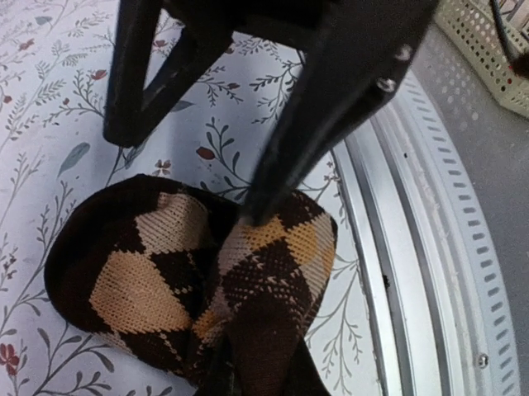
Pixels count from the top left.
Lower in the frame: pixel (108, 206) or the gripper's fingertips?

the gripper's fingertips

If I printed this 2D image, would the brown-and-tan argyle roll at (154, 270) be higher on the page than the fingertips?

yes

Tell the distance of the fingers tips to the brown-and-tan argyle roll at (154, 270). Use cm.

about 4.8 cm

